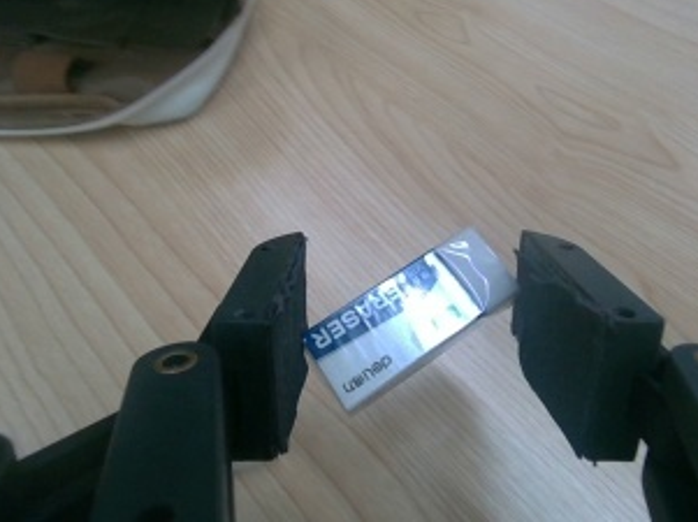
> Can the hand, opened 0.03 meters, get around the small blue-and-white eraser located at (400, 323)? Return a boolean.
True
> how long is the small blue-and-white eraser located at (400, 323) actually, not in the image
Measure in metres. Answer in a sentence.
It measures roughly 0.037 meters.
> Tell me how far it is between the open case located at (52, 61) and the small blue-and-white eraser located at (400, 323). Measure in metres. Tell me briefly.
Around 0.207 meters, point to point.
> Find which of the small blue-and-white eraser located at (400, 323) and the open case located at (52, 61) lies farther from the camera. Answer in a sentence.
That would be the open case.
